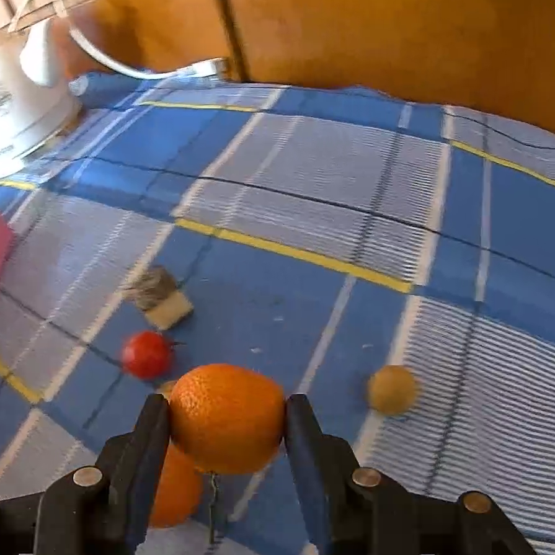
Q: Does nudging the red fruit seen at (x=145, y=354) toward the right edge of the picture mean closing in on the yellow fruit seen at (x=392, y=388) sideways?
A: yes
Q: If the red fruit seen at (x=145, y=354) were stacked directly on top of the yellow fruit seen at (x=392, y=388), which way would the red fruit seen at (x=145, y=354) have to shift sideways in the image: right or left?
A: right
